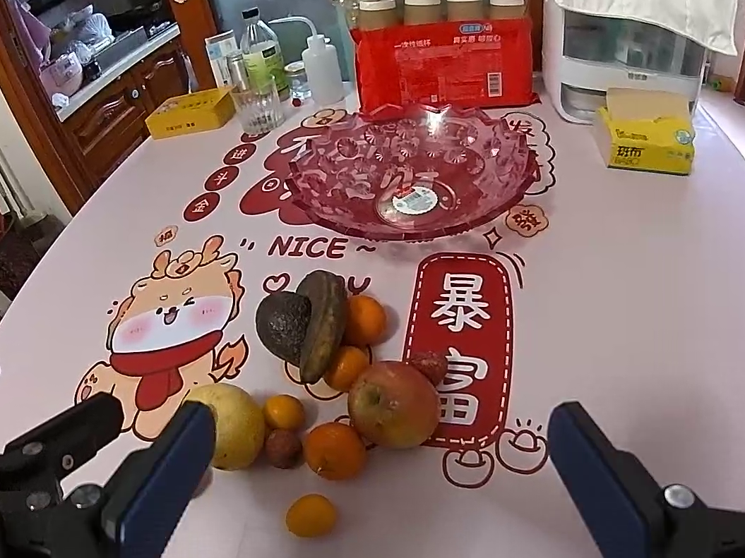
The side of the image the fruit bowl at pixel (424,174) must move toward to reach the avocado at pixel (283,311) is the left.
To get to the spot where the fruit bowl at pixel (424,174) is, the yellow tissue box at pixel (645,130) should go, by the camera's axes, 30.2 cm to the left, 6.7 cm down and 6.6 cm forward.
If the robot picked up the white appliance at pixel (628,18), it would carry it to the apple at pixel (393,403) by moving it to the left in the frame.
